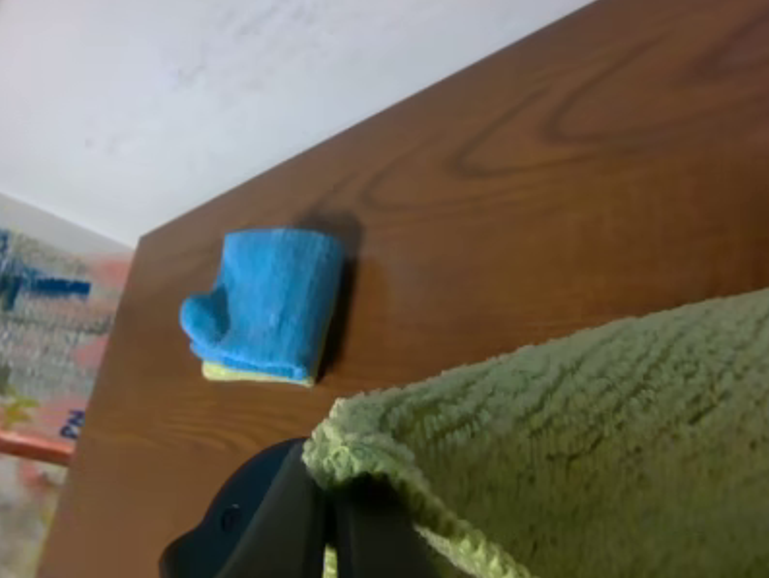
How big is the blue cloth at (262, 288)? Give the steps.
True size ~ 13.3 cm
Opposite edges: (242, 368), (277, 229)
Apparent size = sqrt((277 - 242)**2 + (368 - 229)**2) = 143 px
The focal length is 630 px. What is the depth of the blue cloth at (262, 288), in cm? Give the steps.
Distance = focal length * true size / apparent size = 630 * 13.3 / 143 = 58.6 cm
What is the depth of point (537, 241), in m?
0.443
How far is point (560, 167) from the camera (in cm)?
45.2
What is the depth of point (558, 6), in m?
0.519
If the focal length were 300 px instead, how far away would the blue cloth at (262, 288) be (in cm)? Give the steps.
Distance = focal length * true size / apparent size = 300 * 13.3 / 143 = 27.9 cm
